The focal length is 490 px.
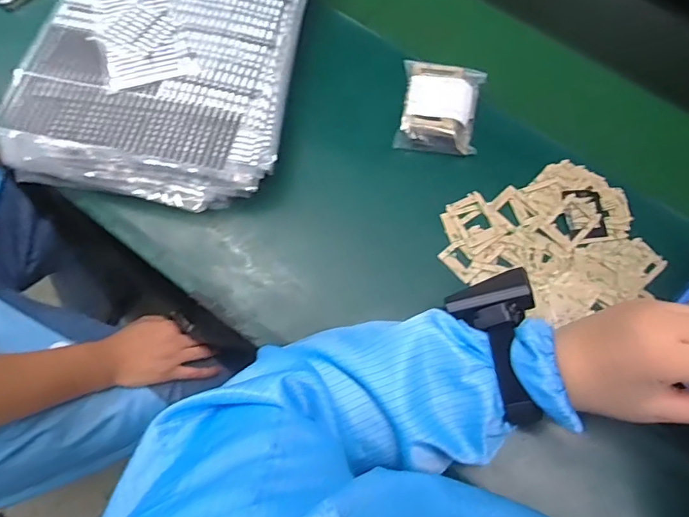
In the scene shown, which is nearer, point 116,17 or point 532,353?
point 532,353

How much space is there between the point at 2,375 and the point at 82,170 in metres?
0.261

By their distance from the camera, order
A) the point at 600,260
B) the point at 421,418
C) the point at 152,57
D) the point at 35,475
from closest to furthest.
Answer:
1. the point at 421,418
2. the point at 600,260
3. the point at 152,57
4. the point at 35,475

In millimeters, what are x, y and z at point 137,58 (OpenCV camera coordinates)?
(-194, -192, 511)

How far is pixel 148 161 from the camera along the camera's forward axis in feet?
1.578

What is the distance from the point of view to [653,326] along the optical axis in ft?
0.930

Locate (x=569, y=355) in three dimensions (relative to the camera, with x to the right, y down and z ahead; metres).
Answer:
(0.157, 0.067, 0.318)

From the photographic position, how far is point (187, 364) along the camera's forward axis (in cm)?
67.0

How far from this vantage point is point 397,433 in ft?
1.106

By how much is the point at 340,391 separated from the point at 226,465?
0.108m

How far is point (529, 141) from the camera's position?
51.3 cm

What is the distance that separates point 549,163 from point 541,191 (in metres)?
0.036

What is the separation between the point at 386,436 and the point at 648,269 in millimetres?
308

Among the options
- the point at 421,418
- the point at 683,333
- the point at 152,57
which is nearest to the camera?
the point at 683,333

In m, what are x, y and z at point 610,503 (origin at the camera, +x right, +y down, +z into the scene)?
(0.222, 0.204, 0.374)

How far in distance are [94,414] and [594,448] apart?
0.577m

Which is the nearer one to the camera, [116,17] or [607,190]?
[607,190]

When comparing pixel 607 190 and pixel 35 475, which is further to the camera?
pixel 35 475

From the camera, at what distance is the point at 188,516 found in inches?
8.97

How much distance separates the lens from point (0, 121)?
0.500 metres

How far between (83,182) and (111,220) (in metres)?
0.043

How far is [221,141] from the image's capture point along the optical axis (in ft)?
1.568

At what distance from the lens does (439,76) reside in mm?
517
